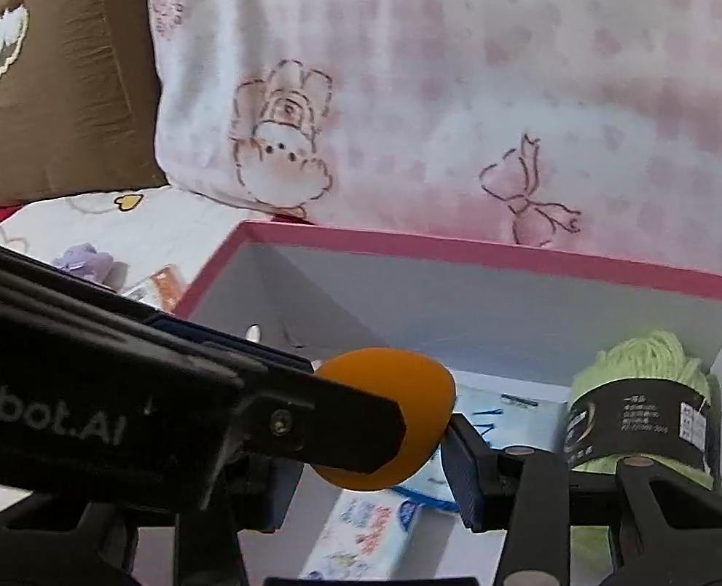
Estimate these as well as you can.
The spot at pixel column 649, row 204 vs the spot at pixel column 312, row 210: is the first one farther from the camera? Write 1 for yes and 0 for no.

0

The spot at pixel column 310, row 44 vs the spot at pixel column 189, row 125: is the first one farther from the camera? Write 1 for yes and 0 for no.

0

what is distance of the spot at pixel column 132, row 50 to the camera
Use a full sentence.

The camera sees the spot at pixel column 132, row 50 at a depth of 19.5 inches.

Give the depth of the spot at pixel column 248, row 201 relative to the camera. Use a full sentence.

From where the picture was taken, the spot at pixel column 248, row 201 is about 19.0 inches away.

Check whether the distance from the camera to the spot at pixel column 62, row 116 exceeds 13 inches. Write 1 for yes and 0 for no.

1

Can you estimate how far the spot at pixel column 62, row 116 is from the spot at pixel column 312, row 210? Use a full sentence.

The actual distance between the spot at pixel column 312, row 210 and the spot at pixel column 62, row 116 is close to 12.9 inches.

